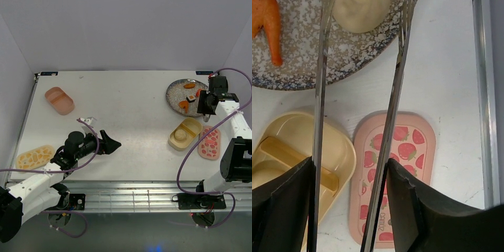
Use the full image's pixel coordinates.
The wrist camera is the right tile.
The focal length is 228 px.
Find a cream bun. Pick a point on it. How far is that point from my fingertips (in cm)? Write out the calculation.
Where the fingertips would meet: at (350, 163), depth ~ 14.9 cm
Cream bun: at (360, 10), depth ~ 20.8 cm
Ahead = object depth - fingertip depth = 20.8 - 14.9 = 5.9 cm
Right of the fingertips ~ 0.7 cm
Down from the fingertips ~ -13.4 cm
Straight-line distance = sqrt(ahead**2 + right**2 + down**2) = sqrt(5.9**2 + 0.7**2 + (-13.4)**2) = 14.7 cm
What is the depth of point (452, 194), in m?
0.314
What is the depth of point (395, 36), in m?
0.232
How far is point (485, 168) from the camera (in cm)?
31.2
